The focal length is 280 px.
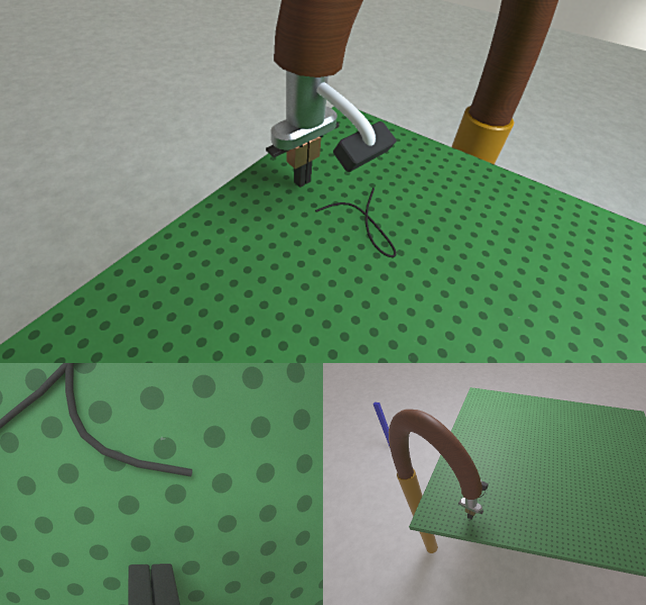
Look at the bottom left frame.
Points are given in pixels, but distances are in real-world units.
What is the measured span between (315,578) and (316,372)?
12.4 centimetres

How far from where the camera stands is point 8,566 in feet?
0.448

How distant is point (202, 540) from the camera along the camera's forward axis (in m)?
0.138

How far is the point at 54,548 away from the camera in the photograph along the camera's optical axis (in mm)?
134

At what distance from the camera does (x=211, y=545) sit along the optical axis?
13.9cm

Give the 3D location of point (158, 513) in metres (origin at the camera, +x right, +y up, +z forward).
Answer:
(-0.001, -0.014, 0.130)

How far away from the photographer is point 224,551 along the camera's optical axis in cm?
14.1

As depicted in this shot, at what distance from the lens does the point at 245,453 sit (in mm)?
122

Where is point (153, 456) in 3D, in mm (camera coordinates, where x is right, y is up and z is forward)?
(-3, 12, 120)

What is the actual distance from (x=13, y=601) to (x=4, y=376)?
13.3 centimetres

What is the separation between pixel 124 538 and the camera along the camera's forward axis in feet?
0.440

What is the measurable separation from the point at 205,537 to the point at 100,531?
5.2 centimetres

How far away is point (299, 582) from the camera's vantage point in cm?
15.6

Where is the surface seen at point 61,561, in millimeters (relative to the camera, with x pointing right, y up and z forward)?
(-53, -41, 137)

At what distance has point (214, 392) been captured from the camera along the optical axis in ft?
0.366

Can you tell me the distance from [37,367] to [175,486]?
0.080 metres
